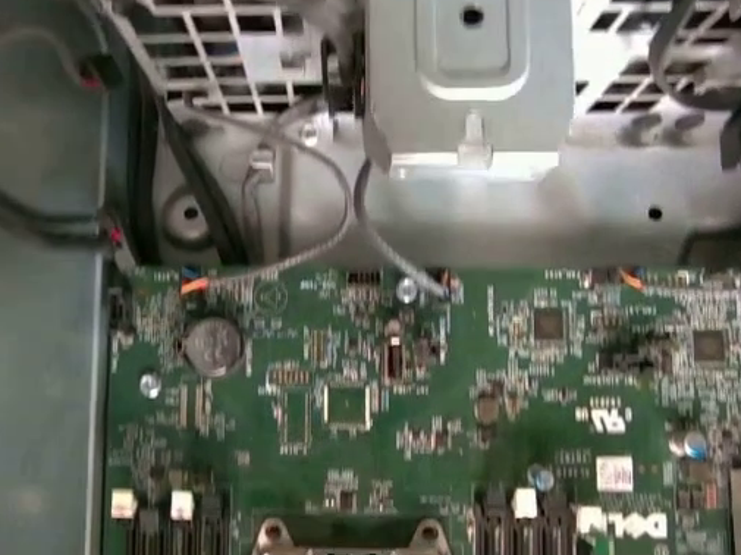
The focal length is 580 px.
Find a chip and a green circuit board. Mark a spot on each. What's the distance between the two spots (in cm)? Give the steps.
Chip: at (546, 319), depth: about 21.2 cm
Green circuit board: at (314, 392), depth: about 21.3 cm
Offset in the image plane: about 8.9 cm
Depth offset = 21.3 - 21.2 = 0.1 cm
Distance = sqrt(offset in the image plane^2 + depth offset^2) = sqrt(8.9^2 + 0.1^2) = 8.9 cm
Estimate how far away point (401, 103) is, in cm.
13.6
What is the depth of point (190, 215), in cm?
23.4
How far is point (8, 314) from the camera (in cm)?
15.6
